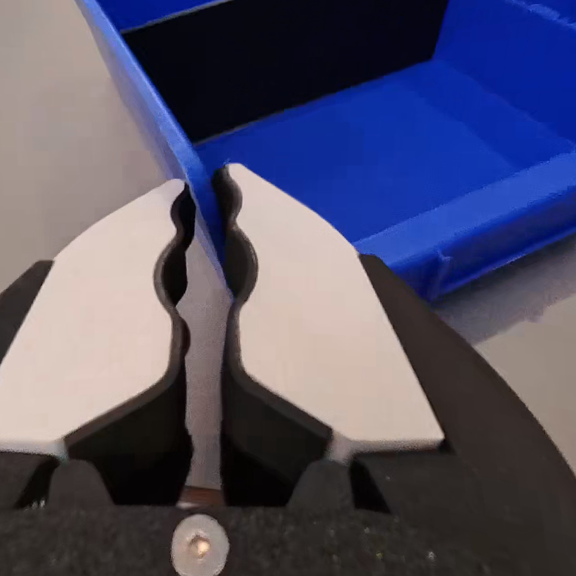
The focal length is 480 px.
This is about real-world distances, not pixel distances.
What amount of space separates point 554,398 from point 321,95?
0.186m

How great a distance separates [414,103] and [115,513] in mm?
273

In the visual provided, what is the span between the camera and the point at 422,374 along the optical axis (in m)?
0.079

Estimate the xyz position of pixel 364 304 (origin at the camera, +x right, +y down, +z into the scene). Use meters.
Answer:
(0.012, 0.002, 0.089)

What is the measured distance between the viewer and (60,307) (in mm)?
79

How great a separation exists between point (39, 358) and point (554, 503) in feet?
0.229

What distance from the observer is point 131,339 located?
76 millimetres

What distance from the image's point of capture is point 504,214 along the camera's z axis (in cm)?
15.2

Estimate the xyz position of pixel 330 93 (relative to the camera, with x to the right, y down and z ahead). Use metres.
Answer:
(0.024, -0.117, 0.279)

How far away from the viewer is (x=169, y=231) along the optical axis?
9.8 cm

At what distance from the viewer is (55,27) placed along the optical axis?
14.82 inches

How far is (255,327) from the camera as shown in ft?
0.267

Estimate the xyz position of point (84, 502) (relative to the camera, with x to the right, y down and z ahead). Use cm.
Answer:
(-2.4, 2.4, 5.7)

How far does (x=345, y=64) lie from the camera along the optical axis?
26.8 cm

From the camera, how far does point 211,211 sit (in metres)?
0.124
